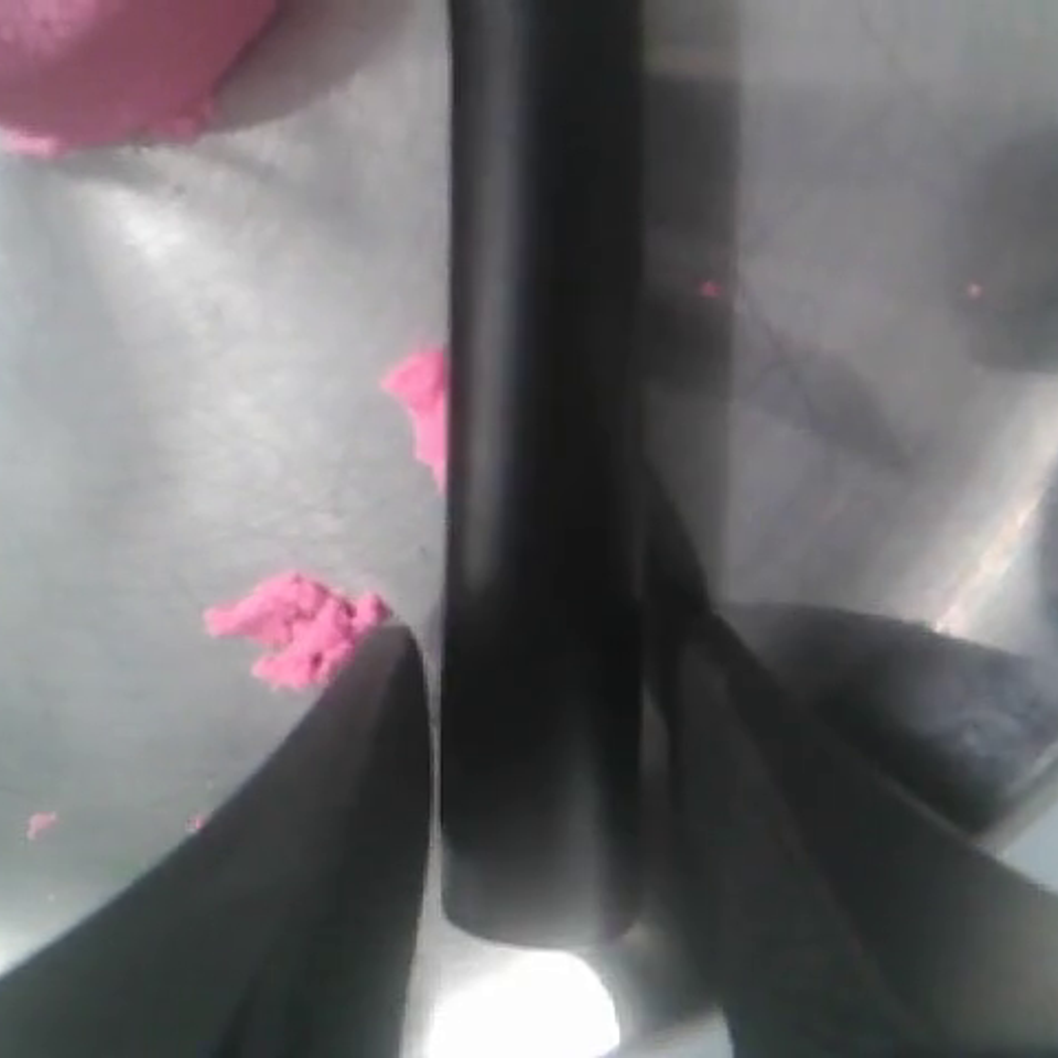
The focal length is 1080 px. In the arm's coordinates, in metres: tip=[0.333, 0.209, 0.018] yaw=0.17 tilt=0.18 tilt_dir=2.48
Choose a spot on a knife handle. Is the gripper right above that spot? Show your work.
Knife handle: at (541, 441)
Going straight down, the gripper lands at: (542, 783)
Offset right in the picture ~ -0.001 m
Offset up in the picture ~ 0.039 m
Picture right, in the arm's axes = (cos(yaw), sin(yaw)) = (cos(0.17), sin(0.17)) = (0.986, 0.169)
Picture up, in the arm's axes = (-sin(yaw), cos(yaw)) = (-0.169, 0.986)
Move = offset right * picture right + offset up * picture up = -0.001 * (0.986, 0.169) + 0.039 * (-0.169, 0.986) = (-0.008, 0.038) m
Goal = tip + move = (0.333, 0.209) + (-0.008, 0.038) = (0.325, 0.247) m
Length of the move = sqrt((-0.008)**2 + 0.038**2) = 0.039 m
Lined up (within 0.02 m)? 0.039 >= 0.02, so no
